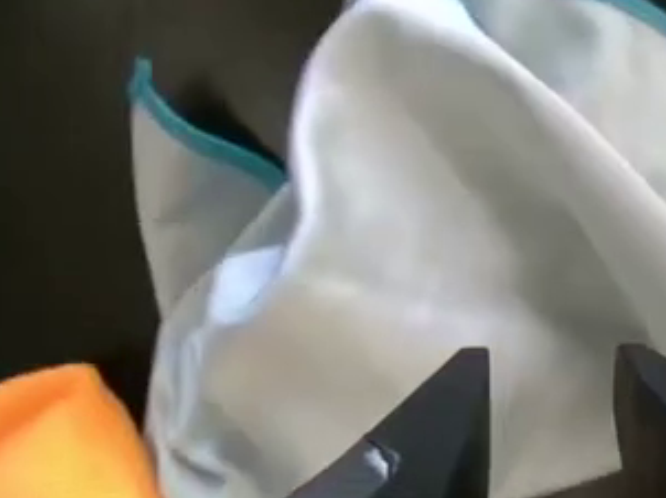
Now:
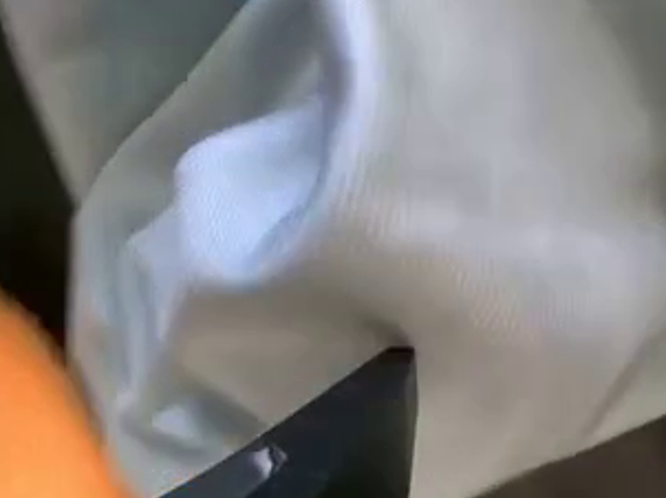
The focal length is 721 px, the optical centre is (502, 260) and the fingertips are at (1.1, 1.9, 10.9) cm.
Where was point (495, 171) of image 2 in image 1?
[405, 265]
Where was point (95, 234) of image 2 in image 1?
[171, 335]
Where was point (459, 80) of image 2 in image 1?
[382, 214]
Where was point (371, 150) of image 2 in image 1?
[313, 252]
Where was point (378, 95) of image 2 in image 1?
[318, 221]
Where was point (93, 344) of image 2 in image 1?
[158, 408]
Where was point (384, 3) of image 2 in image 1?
[326, 174]
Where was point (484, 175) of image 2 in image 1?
[397, 267]
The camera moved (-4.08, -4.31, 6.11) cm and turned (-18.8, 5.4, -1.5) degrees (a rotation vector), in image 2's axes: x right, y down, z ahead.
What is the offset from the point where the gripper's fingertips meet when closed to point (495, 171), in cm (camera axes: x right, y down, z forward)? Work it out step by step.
In image 1: (405, 265)
Lens distortion: small
Without the rotation = (405, 265) rotated by (18.8, -5.4, 1.5) degrees = (330, 14)
Disparity in x = 330 - 495 = -165 px
Pixels from centre = 330 - 502 = -172 px
Depth = (focal length * move right - pixels from centre * move ahead) / disparity = (721 * (-4.08) - (-172) * 6.11) / (-165) = (-2941.68 - (-1050.92)) / (-165) = -1890.76 / (-165) = 11.5 cm
Right of the camera = (x - centre x) * depth / focal length = (495 - 502) * 11.5 / 721 = -0.1 cm
Down from the camera = (y - centre y) * depth / focal length = (171 - 260) * 11.5 / 721 = -1.4 cm
From the fingertips = (right, down, depth) - fingertips = (-0.1, -1.4, 11.5) - (1.1, 1.9, 10.9) = (-1.2, -3.3, 0.6) cm
Between the fingers? no
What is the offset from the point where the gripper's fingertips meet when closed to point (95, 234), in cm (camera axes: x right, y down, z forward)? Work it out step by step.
In image 1: (171, 335)
Lens distortion: small
Without the rotation = (171, 335) rotated by (18.8, -5.4, 1.5) degrees = (77, 82)
Disparity in y = 82 - 234 = -152 px
Pixels from centre = 82 - 260 = -178 px
Depth = (focal length * move down - pixels from centre * move ahead) / disparity = (721 * (-4.31) - (-178) * 6.11) / (-152) = (-3107.51 - (-1087.58)) / (-152) = -2019.93 / (-152) = 13.3 cm
Right of the camera = (x - centre x) * depth / focal length = (95 - 502) * 13.3 / 721 = -7.5 cm
Down from the camera = (y - centre y) * depth / focal length = (234 - 260) * 13.3 / 721 = -0.5 cm
From the fingertips = (right, down, depth) - fingertips = (-7.5, -0.5, 13.3) - (1.1, 1.9, 10.9) = (-8.6, -2.4, 2.4) cm
Between the fingers? no
